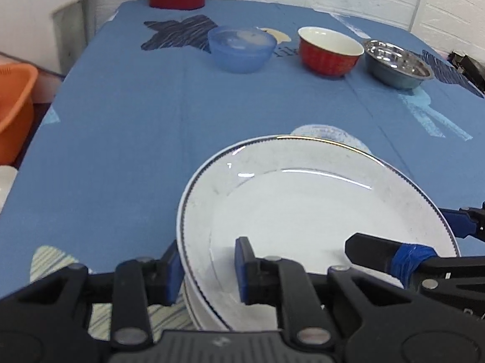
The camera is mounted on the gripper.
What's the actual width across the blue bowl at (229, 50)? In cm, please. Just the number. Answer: 8.9
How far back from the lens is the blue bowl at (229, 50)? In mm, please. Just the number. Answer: 405
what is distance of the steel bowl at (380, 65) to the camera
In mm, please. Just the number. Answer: 447
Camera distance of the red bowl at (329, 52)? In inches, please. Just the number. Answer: 16.1
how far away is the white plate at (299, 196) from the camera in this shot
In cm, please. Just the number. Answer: 20.6
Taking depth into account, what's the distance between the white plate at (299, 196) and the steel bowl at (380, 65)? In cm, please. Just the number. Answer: 36.8
